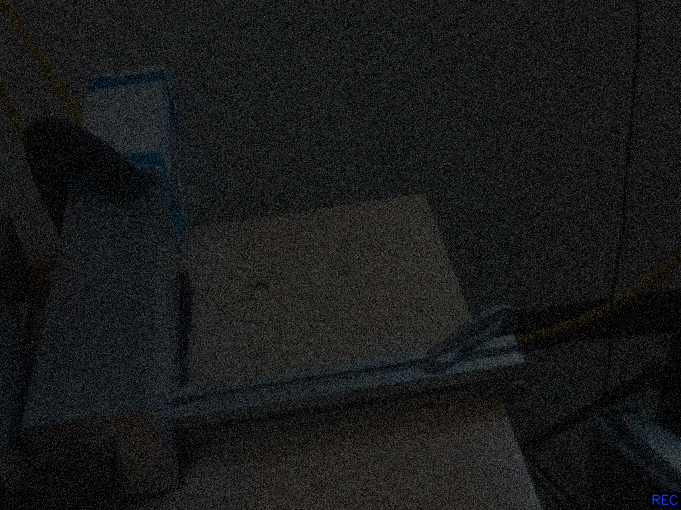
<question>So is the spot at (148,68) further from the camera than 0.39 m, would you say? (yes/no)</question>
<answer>yes</answer>
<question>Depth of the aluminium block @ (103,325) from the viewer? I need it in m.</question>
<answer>0.572 m</answer>
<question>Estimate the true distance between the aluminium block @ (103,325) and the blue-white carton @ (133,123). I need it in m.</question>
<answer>0.297 m</answer>
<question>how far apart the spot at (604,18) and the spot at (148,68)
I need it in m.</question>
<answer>0.701 m</answer>
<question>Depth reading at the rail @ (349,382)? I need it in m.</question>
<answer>0.577 m</answer>
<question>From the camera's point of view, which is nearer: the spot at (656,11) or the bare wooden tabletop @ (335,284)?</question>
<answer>the bare wooden tabletop @ (335,284)</answer>
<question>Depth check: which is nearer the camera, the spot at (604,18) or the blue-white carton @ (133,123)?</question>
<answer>the blue-white carton @ (133,123)</answer>
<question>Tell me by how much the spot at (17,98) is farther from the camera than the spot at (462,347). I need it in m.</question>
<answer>0.611 m</answer>
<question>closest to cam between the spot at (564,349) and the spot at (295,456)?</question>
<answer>the spot at (295,456)</answer>
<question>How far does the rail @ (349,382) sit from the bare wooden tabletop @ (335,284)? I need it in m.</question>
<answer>0.151 m</answer>
